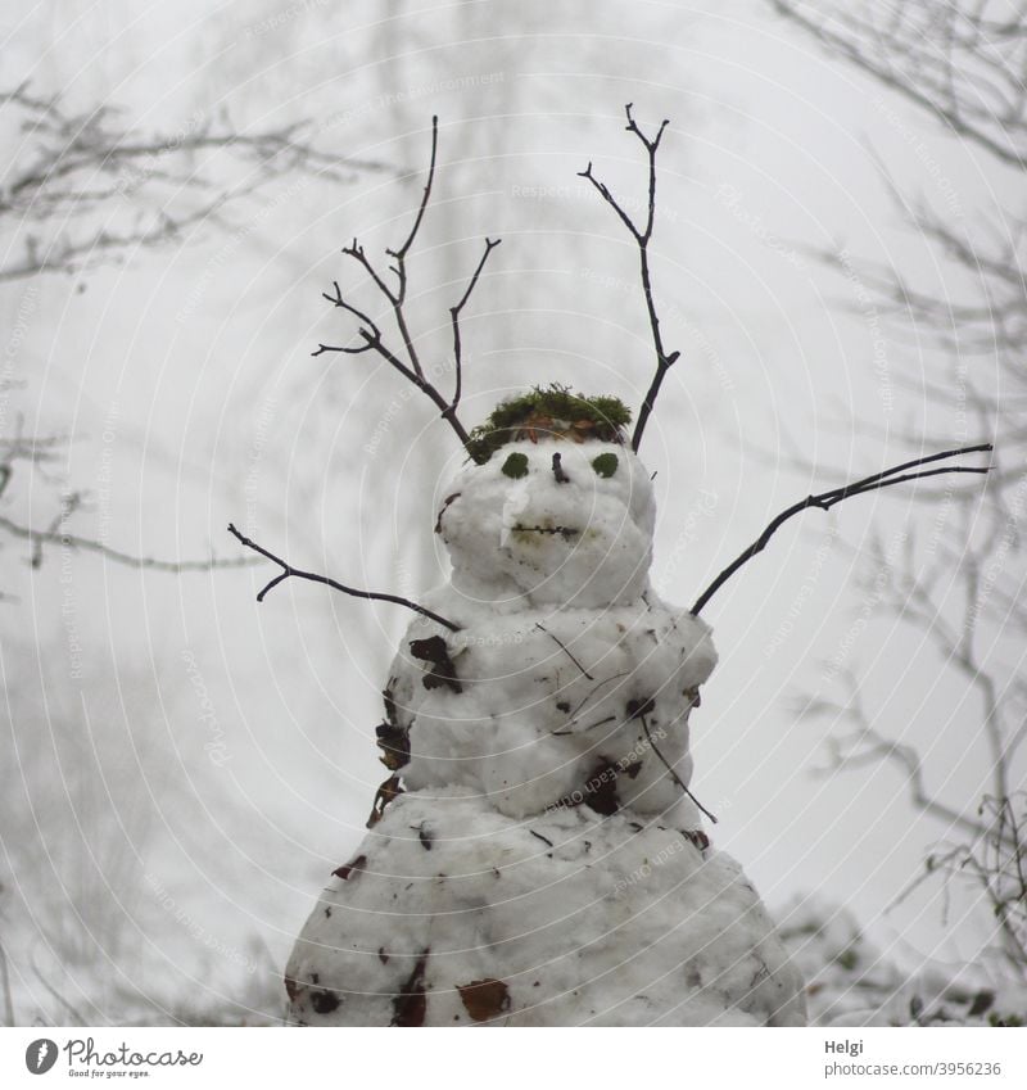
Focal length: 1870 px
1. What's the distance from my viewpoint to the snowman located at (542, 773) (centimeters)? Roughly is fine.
The z-distance from the camera to the snowman located at (542, 773) is 209 cm.
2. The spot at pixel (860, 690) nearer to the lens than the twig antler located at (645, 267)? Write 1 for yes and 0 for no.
0
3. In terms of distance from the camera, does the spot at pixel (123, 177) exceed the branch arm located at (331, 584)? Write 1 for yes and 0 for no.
1
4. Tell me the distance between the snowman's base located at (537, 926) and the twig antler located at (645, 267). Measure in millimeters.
In the real scene, the snowman's base located at (537, 926) and the twig antler located at (645, 267) are separated by 826 mm, point to point.
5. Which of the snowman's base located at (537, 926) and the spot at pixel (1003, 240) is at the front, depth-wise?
Of the snowman's base located at (537, 926) and the spot at pixel (1003, 240), the camera is closer to the snowman's base located at (537, 926).
